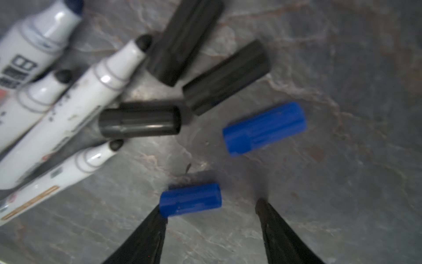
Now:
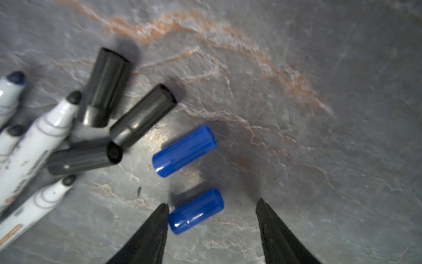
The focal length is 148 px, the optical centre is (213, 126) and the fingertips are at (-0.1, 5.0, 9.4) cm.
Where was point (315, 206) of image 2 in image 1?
[377, 212]
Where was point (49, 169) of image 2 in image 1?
[100, 128]
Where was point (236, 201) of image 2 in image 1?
[292, 194]
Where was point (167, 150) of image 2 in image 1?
[244, 125]
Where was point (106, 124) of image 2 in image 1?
[173, 84]
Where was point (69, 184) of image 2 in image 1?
[115, 149]
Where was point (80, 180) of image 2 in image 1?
[124, 147]
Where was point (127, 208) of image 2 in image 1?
[170, 184]
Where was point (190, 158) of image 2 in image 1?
[270, 138]
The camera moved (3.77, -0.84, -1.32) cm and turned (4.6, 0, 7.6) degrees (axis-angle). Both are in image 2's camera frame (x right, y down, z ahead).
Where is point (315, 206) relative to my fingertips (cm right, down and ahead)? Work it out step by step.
Same point in image 1: (377, 212)
Lens distortion: small
Without the rotation = (377, 212) rotated by (-4.6, 0, -7.6) degrees = (396, 205)
Disparity in x = 396 - 315 = 81 px
Pixels from centre = 396 - 213 = 183 px
Depth = (focal length · move right - pixels from centre · move ahead) / disparity = (148 · 3.77 - 183 · (-1.32)) / 81 = (557.96 - (-241.56)) / 81 = 799.52 / 81 = 9.9 cm
Right of the camera ≈ 6.8 cm
Down from the camera ≈ 5.0 cm
Offset = (right, down, depth) - fingertips = (6.8, 5.0, 9.9) - (-0.1, 5.0, 9.4) = (6.9, 0.0, 0.5) cm
Is that point where the fingertips would close? no
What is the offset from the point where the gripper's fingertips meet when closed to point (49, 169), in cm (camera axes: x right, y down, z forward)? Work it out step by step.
Same point in image 1: (100, 128)
Lens distortion: small
Without the rotation = (100, 128) rotated by (-4.6, 0, -7.6) degrees = (101, 155)
Disparity in x = 101 - 49 = 52 px
Pixels from centre = 101 - 213 = -112 px
Depth = (focal length · move right - pixels from centre · move ahead) / disparity = (148 · 3.77 - (-112) · (-1.32)) / 52 = (557.96 - 147.84) / 52 = 410.12 / 52 = 7.9 cm
Right of the camera ≈ -8.8 cm
Down from the camera ≈ 2.1 cm
Offset = (right, down, depth) - fingertips = (-8.8, 2.1, 7.9) - (-0.1, 5.0, 9.4) = (-8.7, -2.9, -1.5) cm
Is that point where the fingertips would close? no
